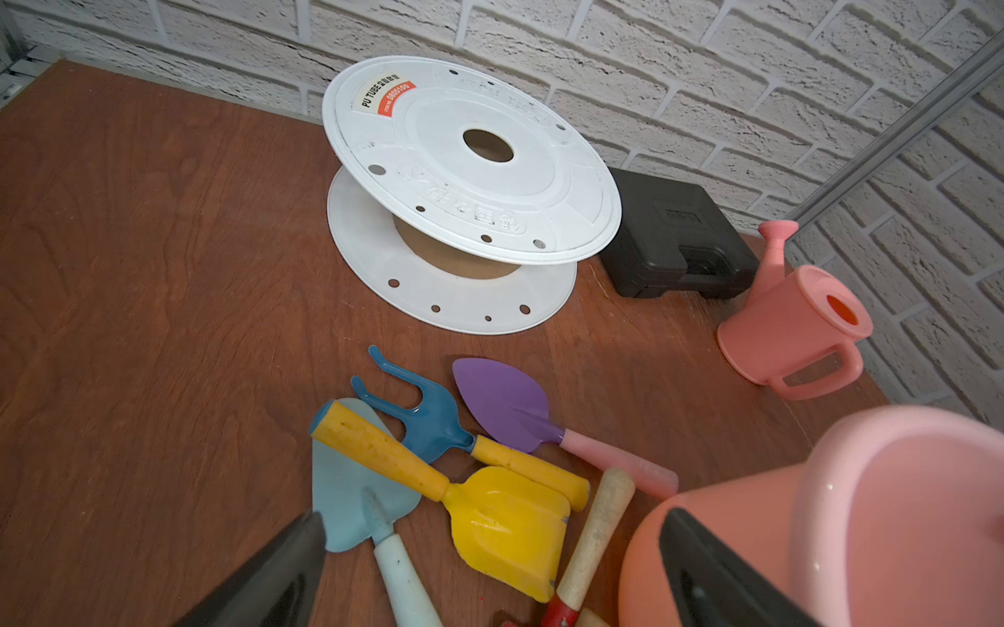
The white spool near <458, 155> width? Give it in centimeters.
30.8cm.

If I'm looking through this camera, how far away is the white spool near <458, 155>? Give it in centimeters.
32.4cm.

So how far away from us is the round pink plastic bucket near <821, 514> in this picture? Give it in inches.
5.4in.

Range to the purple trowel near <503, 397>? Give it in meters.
0.317m.

